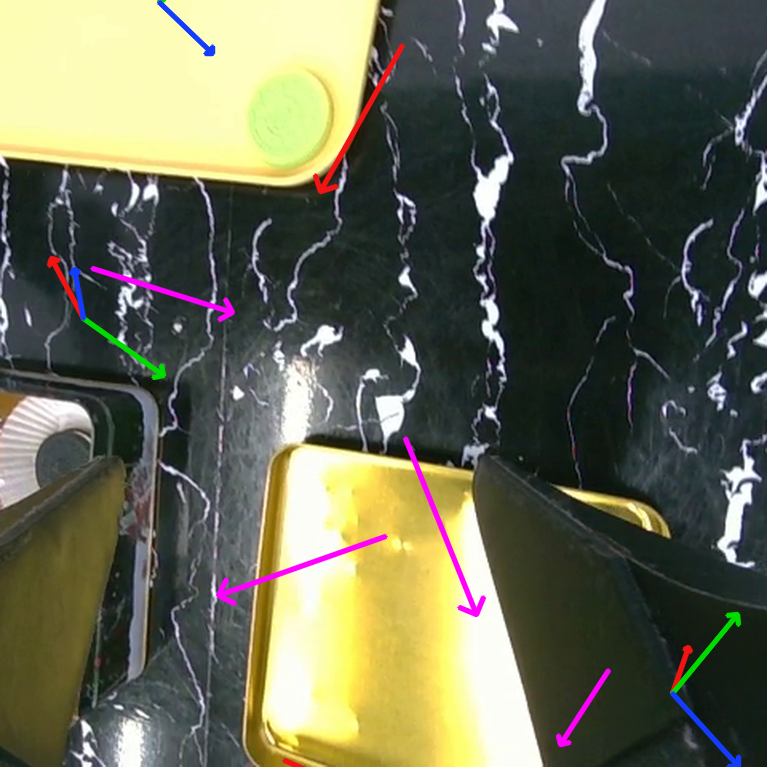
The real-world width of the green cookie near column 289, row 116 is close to 4 centimeters.
